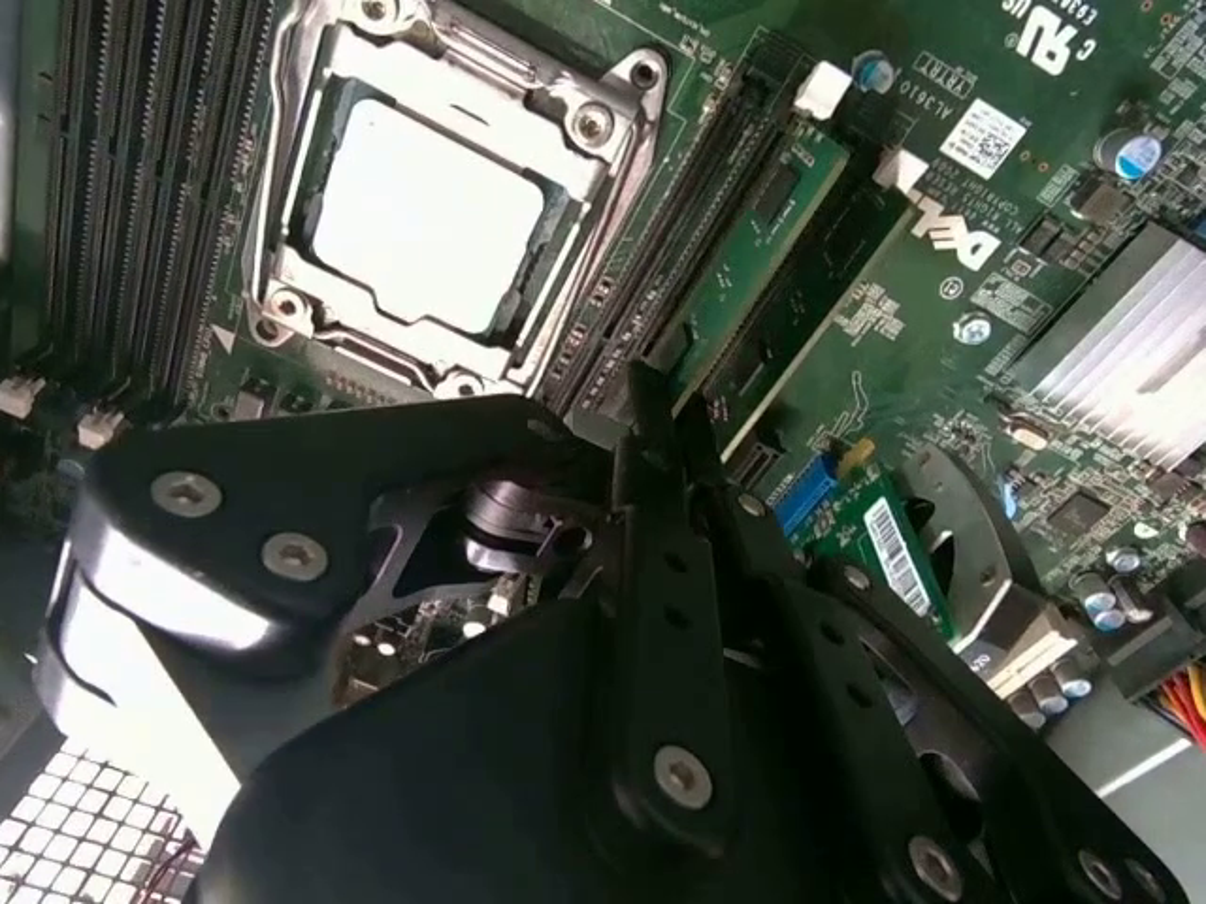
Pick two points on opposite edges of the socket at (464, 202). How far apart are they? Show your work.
Actual size ~ 7.5 cm
Opposite edges: (278, 155), (612, 240)
Apparent size = sqrt((612 - 278)**2 + (240 - 155)**2) = 345 px
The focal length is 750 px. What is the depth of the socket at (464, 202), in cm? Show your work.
Depth = focal length * actual size / apparent size = 750 * 7.5 / 345 = 16.3 cm
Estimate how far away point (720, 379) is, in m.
0.176
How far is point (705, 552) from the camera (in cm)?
10.1
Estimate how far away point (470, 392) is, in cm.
18.7
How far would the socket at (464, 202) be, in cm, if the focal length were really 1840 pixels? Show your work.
Depth = focal length * actual size / apparent size = 1840 * 7.5 / 345 = 40.0 cm
